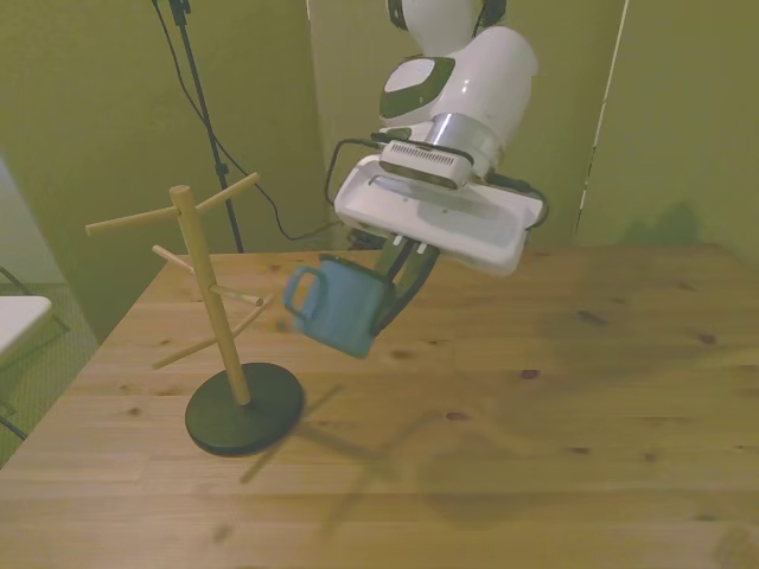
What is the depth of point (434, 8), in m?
0.64
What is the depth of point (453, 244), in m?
0.44
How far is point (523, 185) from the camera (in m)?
0.46
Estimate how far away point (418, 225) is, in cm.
46.1
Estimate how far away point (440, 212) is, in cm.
45.9
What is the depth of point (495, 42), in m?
0.48
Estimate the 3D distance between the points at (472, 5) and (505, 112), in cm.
26.1
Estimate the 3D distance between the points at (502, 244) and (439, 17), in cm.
39.6
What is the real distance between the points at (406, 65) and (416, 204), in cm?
18.7
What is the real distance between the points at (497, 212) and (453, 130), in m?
0.09
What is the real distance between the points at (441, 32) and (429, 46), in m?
0.03
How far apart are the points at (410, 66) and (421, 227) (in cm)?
20.5
